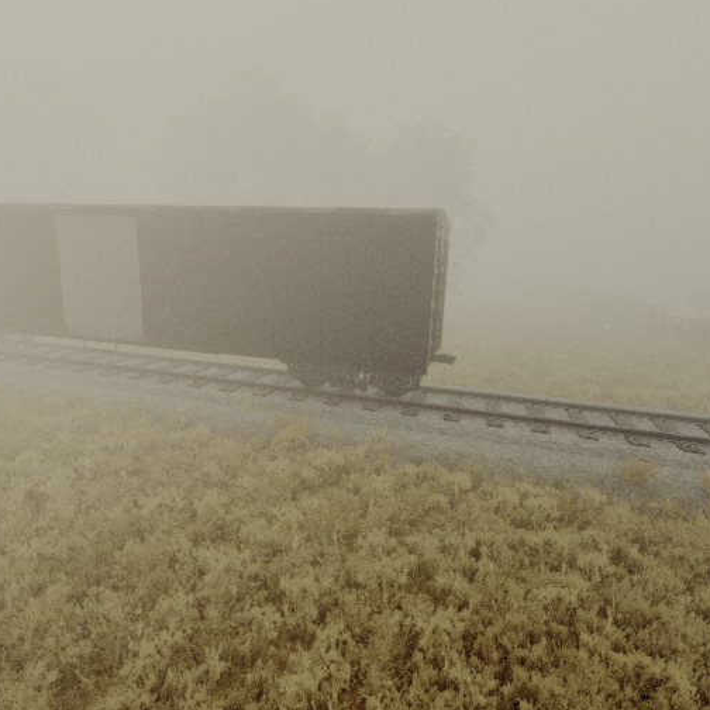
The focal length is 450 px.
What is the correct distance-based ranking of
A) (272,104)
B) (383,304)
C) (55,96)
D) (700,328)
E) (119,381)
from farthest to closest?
1. (55,96)
2. (272,104)
3. (700,328)
4. (119,381)
5. (383,304)

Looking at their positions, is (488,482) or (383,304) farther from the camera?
(383,304)

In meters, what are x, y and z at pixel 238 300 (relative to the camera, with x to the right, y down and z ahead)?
(-2.99, -1.41, 11.71)

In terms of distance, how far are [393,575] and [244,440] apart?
18.7 ft

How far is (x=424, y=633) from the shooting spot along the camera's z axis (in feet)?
17.2

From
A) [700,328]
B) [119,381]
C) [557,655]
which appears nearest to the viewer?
[557,655]

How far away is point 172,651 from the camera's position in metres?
4.75

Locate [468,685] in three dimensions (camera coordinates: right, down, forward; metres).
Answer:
(1.21, 3.49, 4.77)

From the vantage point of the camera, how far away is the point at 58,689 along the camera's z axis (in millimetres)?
4570

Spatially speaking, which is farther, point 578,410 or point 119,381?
point 119,381

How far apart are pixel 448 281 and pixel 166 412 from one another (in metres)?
27.6

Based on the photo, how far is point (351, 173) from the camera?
3128 centimetres

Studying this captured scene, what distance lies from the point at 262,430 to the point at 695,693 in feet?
28.0

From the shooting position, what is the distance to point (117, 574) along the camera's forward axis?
603 centimetres

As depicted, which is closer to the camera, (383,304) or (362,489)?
(362,489)

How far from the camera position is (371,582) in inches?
224

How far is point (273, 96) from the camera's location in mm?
33606

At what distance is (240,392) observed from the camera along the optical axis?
1267 cm

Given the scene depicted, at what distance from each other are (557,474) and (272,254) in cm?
809

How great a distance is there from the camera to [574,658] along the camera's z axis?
473 cm
